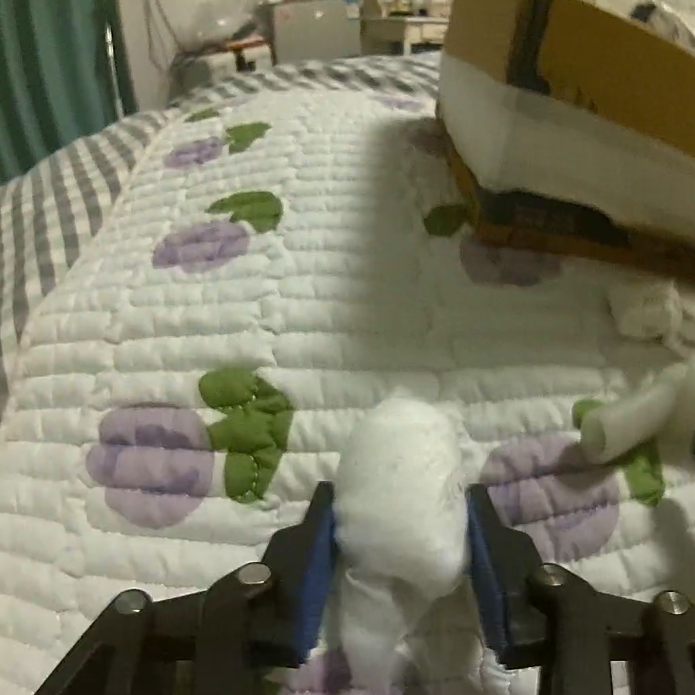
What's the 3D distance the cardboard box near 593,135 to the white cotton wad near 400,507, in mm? My estimate is 142mm.
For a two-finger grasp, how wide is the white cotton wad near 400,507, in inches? My estimate is 1.2in.
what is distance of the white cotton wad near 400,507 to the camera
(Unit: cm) Roughly 9.4cm.
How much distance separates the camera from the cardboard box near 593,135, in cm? Approximately 12.1cm.
